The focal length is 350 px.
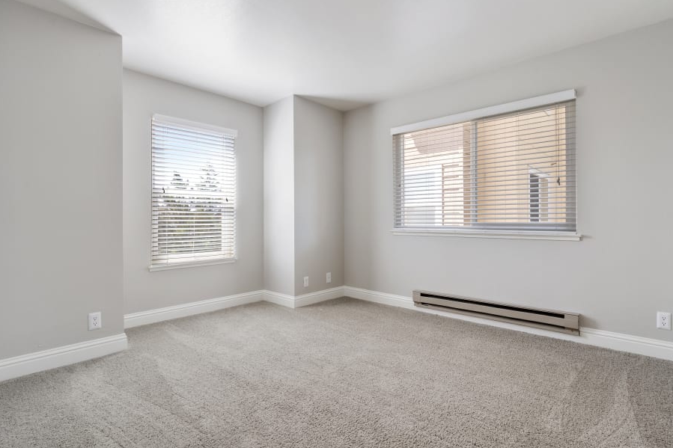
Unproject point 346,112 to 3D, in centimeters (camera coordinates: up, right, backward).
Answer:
(156, 14, -484)

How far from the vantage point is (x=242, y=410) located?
1.99 m

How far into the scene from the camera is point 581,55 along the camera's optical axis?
9.58 feet

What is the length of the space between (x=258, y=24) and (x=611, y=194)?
3149 mm

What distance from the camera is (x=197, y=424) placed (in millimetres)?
1871

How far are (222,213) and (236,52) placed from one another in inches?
73.6

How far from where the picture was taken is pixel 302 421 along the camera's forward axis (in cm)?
188

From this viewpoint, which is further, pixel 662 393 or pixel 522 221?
pixel 522 221

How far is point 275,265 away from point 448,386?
9.15ft

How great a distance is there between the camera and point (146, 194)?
365 centimetres

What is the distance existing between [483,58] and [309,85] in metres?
1.83

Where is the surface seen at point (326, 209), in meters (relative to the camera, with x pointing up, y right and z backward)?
(0.20, -0.13, -4.62)

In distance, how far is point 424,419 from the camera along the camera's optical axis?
1.87m

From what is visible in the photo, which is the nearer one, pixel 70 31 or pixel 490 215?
pixel 70 31

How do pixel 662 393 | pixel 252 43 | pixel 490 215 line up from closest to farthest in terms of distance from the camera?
pixel 662 393 → pixel 252 43 → pixel 490 215

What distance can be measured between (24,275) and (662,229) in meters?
4.68

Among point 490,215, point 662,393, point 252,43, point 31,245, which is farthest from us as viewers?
point 490,215

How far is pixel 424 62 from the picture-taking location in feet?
10.8

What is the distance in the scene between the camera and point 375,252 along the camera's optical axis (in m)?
4.51

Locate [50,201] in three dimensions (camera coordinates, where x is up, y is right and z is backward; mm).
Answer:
(165, -2078, -2596)

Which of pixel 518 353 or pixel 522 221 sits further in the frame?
pixel 522 221

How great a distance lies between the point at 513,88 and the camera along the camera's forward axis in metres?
3.33

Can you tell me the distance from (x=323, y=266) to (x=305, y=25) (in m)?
2.83
